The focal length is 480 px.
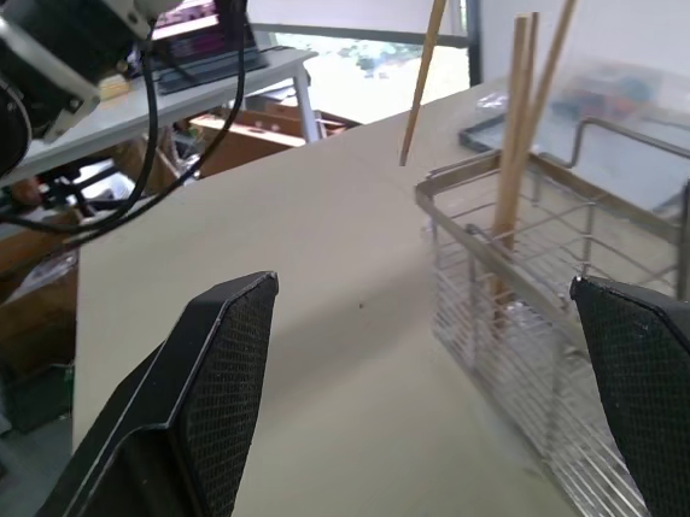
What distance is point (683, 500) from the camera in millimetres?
65

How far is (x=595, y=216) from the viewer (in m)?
0.268

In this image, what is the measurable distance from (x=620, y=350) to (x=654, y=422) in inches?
0.56

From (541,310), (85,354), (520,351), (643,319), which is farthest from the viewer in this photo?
(85,354)

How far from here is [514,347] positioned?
0.946 ft

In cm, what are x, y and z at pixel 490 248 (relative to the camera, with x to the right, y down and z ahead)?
(7.5, -0.5, 24.5)

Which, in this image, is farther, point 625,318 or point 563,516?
point 563,516

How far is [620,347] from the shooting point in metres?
0.082

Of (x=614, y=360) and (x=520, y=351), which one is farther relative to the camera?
(x=520, y=351)

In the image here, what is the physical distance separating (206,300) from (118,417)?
0.024 meters

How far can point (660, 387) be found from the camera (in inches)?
2.74

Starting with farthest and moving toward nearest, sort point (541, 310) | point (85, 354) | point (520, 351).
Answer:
point (85, 354)
point (520, 351)
point (541, 310)

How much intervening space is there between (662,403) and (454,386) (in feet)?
0.940

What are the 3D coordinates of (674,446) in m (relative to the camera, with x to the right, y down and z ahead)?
(0.047, 0.027, 0.066)

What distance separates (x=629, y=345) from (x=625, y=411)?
0.037ft

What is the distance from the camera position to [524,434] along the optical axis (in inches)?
11.58

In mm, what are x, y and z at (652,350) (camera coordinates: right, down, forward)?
(47, 14, 72)

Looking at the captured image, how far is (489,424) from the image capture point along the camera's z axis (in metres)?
0.314

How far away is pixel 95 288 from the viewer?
54.3cm

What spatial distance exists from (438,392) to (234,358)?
293mm

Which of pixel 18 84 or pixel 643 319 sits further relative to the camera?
pixel 18 84

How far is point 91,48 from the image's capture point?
0.853 feet

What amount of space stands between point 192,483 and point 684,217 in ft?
0.736
